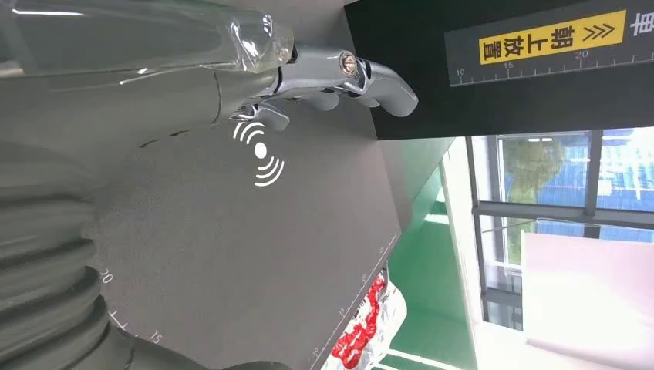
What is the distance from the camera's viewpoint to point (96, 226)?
0.485ft

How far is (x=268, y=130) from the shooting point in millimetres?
239
